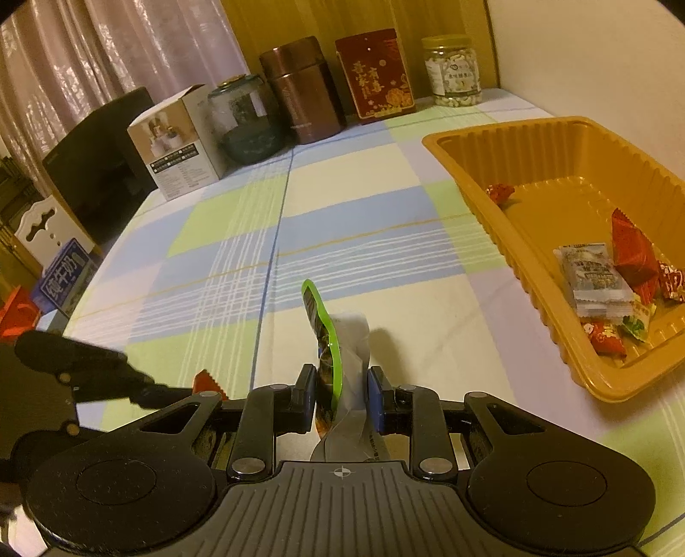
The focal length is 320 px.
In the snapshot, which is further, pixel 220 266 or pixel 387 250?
pixel 220 266

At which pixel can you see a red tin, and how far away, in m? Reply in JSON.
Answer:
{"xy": [374, 72], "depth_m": 0.447}

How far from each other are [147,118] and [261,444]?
0.60m

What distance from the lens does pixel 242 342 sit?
25.8 centimetres

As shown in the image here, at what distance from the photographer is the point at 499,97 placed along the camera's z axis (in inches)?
18.99

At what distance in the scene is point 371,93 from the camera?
476mm

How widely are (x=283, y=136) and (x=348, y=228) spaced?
343mm

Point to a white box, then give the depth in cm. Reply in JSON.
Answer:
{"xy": [182, 137], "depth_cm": 47.0}

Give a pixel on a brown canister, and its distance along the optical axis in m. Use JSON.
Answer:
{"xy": [306, 94], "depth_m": 0.470}

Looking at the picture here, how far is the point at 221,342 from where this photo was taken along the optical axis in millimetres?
264

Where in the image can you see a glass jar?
(243,120)

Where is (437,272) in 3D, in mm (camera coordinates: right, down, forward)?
(77, -19, 245)

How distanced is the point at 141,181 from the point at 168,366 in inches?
27.18

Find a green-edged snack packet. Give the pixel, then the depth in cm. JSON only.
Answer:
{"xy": [327, 342], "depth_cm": 13.9}

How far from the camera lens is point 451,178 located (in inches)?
12.99

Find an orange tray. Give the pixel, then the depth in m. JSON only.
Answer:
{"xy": [483, 171], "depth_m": 0.277}

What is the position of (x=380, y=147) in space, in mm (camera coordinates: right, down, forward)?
(60, -220, 436)

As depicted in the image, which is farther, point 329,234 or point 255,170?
point 255,170

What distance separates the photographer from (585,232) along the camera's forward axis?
22.0 centimetres

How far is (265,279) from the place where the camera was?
12.01 inches

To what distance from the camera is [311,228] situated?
0.34 m

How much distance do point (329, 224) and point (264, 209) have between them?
0.398 feet

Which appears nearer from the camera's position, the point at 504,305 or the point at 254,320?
the point at 504,305
